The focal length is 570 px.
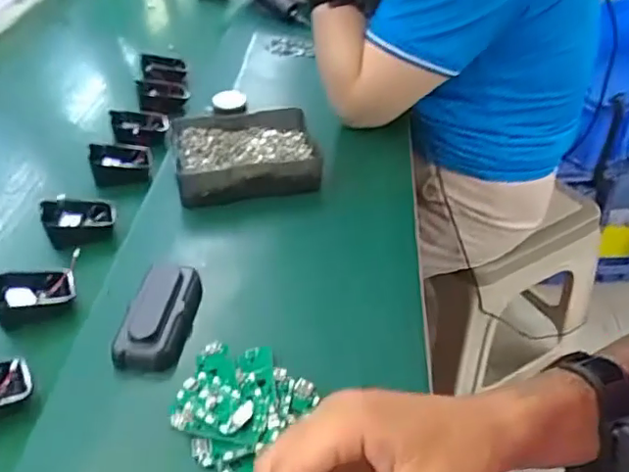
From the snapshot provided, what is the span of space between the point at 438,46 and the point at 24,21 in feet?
2.876

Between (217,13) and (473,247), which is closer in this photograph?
(473,247)

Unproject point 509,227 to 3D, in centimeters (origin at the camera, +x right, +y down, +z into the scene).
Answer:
(29.9, -1.3, 86.5)

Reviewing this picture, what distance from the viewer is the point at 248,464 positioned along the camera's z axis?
0.393 metres

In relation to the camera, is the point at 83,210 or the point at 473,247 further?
the point at 473,247

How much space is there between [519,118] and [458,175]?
0.112 metres

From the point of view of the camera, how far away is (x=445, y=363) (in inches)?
37.30

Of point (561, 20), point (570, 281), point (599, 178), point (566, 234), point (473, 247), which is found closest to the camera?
point (561, 20)

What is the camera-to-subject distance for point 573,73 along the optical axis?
741 millimetres

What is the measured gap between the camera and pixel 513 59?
69.3 centimetres

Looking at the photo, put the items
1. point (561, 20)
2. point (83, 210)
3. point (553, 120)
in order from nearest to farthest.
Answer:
point (83, 210) < point (561, 20) < point (553, 120)

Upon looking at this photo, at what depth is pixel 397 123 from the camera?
73.8 cm

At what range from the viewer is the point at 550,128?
778mm

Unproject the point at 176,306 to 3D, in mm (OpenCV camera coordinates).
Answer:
(-117, 60, 482)

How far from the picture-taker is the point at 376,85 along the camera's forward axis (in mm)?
683

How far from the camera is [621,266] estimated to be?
142.7cm

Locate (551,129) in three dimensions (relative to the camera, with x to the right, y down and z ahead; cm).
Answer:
(32.5, -14.6, 77.9)

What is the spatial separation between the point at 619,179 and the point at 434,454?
4.000 ft

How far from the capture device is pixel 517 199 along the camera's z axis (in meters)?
0.839

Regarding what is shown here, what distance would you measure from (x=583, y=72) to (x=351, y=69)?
1.008 feet

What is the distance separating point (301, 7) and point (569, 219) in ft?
1.979
